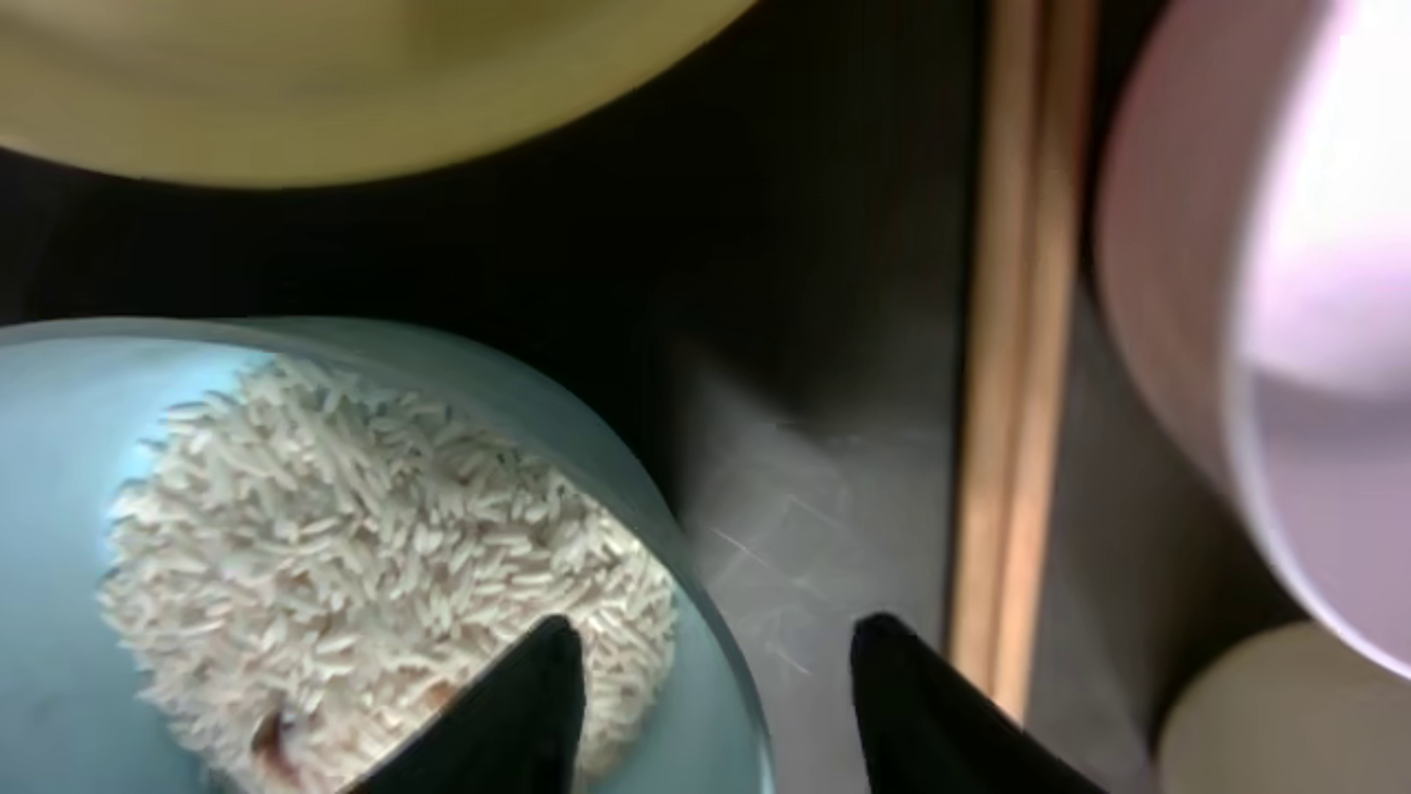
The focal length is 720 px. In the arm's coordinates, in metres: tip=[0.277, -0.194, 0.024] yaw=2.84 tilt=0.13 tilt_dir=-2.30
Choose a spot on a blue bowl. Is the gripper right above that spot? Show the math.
Blue bowl: at (67, 444)
Where the gripper would land: (696, 532)
Gap right in the picture: about -0.090 m
Gap up in the picture: about 0.022 m
Picture right, in the arm's axes = (cos(yaw), sin(yaw)) = (cos(2.84), sin(2.84)) = (-0.955, 0.297)
Picture up, in the arm's axes = (-sin(yaw), cos(yaw)) = (-0.297, -0.955)
Move = gap right * picture right + gap up * picture up = -0.090 * (-0.955, 0.297) + 0.022 * (-0.297, -0.955) = (0.079, -0.048) m
Target = tip + move = (0.277, -0.194) + (0.079, -0.048) = (0.356, -0.242) m
Distance to move = sqrt(0.079^2 + (-0.048)^2) = 0.092 m
Lined up (within 0.02 m)? 0.092 >= 0.02, so no
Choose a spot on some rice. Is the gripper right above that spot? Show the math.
Rice: at (378, 554)
Where the gripper would land: (696, 532)
Gap right in the picture: about -0.049 m
Gap up in the picture: about 0.004 m
Picture right, in the arm's axes = (cos(yaw), sin(yaw)) = (cos(2.84), sin(2.84)) = (-0.955, 0.297)
Picture up, in the arm's axes = (-sin(yaw), cos(yaw)) = (-0.297, -0.955)
Move = gap right * picture right + gap up * picture up = -0.049 * (-0.955, 0.297) + 0.004 * (-0.297, -0.955) = (0.046, -0.018) m
Target = tip + move = (0.277, -0.194) + (0.046, -0.018) = (0.323, -0.212) m
Distance to move = sqrt(0.046^2 + (-0.018)^2) = 0.049 m
Lined up (within 0.02 m)? 0.049 >= 0.02, so no
